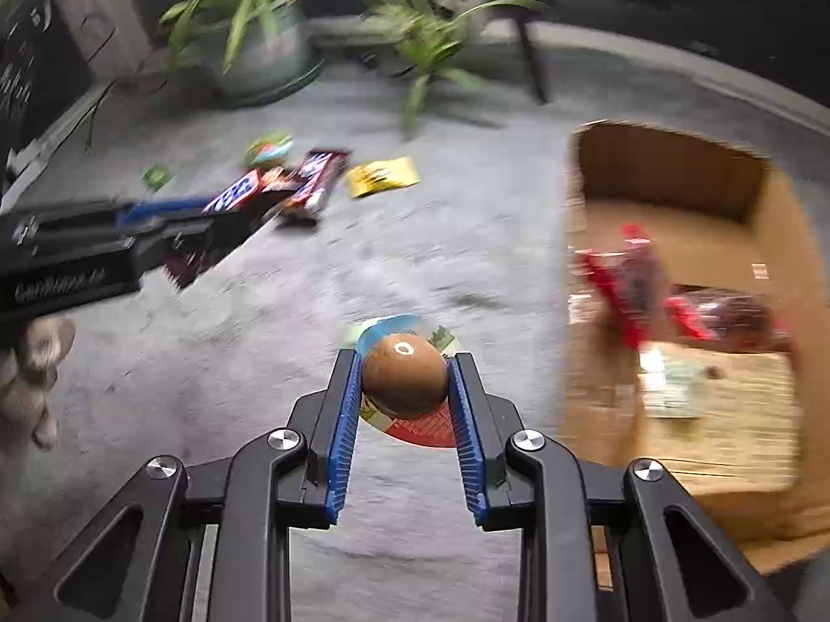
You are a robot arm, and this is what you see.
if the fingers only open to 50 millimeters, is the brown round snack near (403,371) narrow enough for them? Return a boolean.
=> true
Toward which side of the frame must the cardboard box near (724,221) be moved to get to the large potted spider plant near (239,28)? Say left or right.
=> left
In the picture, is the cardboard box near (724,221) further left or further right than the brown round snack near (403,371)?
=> right
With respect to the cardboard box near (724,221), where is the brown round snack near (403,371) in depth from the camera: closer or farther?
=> closer
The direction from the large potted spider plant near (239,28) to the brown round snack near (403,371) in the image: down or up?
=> down
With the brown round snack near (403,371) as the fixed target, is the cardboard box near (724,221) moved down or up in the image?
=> down
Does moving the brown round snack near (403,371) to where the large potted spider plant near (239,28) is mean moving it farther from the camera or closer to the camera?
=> farther
